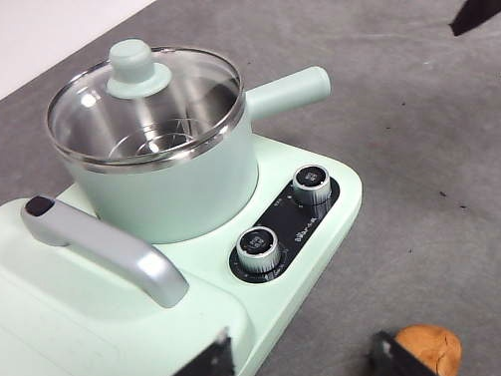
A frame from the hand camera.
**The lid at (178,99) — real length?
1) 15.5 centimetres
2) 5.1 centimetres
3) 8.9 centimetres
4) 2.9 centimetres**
1)

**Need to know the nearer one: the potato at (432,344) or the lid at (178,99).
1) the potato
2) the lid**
1)

